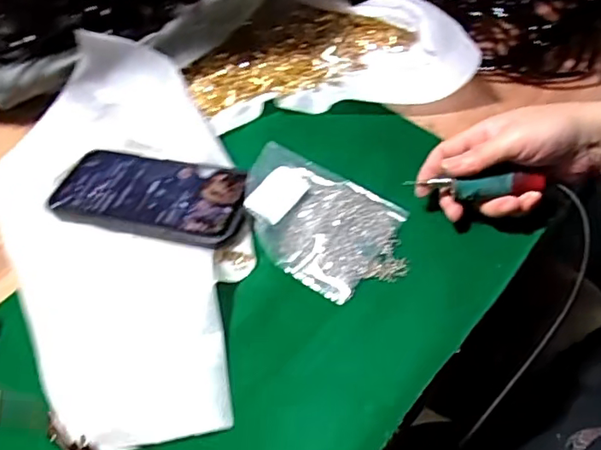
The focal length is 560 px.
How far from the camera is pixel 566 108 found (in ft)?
1.291

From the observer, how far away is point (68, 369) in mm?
402

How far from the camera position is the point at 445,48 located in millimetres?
532

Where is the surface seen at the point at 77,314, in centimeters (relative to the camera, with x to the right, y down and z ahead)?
(-16.6, 6.7, 42.9)

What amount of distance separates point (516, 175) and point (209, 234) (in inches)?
9.18

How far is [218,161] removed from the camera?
48.6 cm

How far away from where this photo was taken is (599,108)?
390mm

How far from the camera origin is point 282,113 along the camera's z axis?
1.709 feet

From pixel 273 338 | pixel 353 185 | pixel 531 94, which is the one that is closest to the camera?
pixel 273 338

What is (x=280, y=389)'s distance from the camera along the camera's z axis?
385 mm

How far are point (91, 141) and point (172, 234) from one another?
5.60 inches

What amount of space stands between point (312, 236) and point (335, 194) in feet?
0.147

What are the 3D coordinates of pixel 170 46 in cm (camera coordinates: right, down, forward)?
(-11.7, -16.2, 51.7)

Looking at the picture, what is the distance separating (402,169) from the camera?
1.529 ft

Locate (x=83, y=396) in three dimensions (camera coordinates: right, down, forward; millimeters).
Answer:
(-146, 116, 388)

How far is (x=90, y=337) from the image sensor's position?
0.416 metres

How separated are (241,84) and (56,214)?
201 millimetres

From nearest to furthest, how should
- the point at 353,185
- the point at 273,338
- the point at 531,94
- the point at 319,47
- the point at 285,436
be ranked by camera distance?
the point at 285,436
the point at 273,338
the point at 353,185
the point at 531,94
the point at 319,47

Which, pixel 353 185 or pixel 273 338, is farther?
pixel 353 185

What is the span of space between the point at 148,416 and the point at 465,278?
241mm

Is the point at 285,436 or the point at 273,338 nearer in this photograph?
the point at 285,436

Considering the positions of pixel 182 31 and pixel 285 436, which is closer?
pixel 285 436

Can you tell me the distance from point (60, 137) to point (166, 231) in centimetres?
16.0
